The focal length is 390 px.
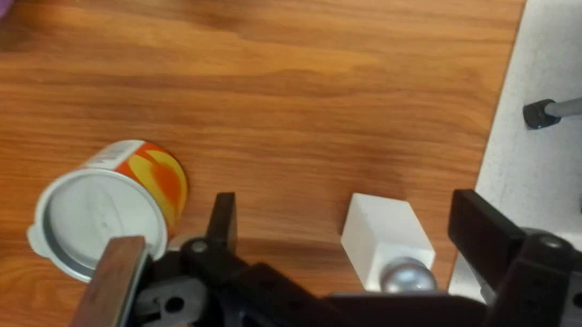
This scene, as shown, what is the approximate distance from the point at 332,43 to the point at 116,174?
133 millimetres

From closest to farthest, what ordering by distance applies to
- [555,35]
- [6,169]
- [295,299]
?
[295,299]
[6,169]
[555,35]

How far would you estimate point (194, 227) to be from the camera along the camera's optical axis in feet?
0.838

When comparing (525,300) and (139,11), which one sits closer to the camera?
(525,300)

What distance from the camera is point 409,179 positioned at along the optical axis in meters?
0.246

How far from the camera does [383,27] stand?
0.715ft

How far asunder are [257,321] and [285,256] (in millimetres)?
178

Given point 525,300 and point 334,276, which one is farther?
point 334,276

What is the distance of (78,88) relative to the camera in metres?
0.226

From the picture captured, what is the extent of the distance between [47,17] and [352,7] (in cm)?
16.7

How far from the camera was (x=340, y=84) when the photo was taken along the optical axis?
0.227m

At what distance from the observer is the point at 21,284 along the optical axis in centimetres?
26.8

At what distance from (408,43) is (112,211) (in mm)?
181

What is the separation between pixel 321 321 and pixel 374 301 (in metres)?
0.023

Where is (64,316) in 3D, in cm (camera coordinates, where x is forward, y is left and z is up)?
(27.7, 16.3, -11.0)

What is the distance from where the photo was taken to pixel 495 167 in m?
1.067

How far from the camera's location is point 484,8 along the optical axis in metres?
0.216

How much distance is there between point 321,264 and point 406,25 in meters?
0.156

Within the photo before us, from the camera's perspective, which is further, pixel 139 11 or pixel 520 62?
pixel 520 62

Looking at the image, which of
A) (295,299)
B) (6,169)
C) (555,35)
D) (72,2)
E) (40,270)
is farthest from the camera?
(555,35)

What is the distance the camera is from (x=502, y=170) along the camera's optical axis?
1070 mm

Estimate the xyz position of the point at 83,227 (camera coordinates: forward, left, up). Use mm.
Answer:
(197, 106, -33)

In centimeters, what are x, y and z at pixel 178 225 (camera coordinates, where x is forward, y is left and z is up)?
(25.5, 7.4, -4.1)
